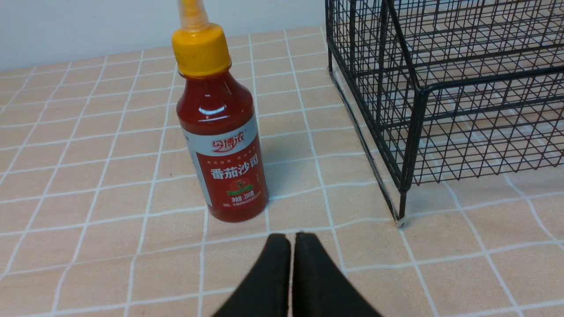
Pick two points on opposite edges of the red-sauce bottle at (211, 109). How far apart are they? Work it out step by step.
Physical size ≈ 4.8 cm
Edges: (178, 116), (252, 102)
Size in the image = sqrt((252 - 178)^2 + (116 - 102)^2) = 75 px
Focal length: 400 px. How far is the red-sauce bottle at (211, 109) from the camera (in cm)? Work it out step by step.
Distance = focal length * physical size / size in the image = 400 * 4.8 / 75 = 25.6 cm
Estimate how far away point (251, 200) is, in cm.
30.4
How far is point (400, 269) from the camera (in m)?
0.273
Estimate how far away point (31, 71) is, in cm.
55.2
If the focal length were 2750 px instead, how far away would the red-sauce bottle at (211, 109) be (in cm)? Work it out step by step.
Distance = focal length * physical size / size in the image = 2750 * 4.8 / 75 = 176.0 cm
